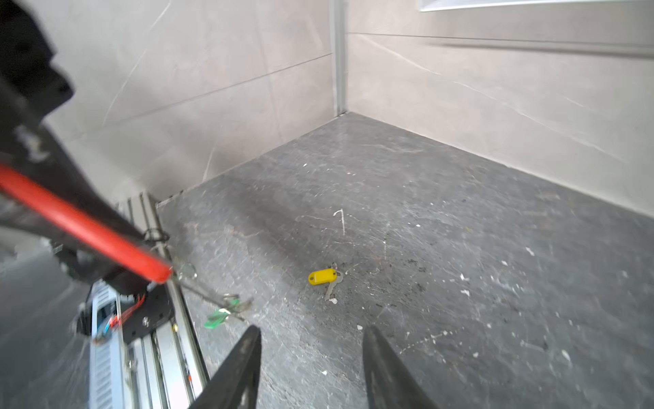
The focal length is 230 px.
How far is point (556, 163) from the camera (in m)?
0.487
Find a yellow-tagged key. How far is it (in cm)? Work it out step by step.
Position in the image: (325, 276)
Edge pixels: (308, 279), (336, 274)
Size in pixels = sqrt((336 - 308)**2 + (279 - 274)**2) = 28 px
Actual size ~ 4.9 cm
Distance from the camera = focal length * actual size / size in pixels = 230 * 4.9 / 28 = 40.2 cm
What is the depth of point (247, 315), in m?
0.361
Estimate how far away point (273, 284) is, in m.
0.393
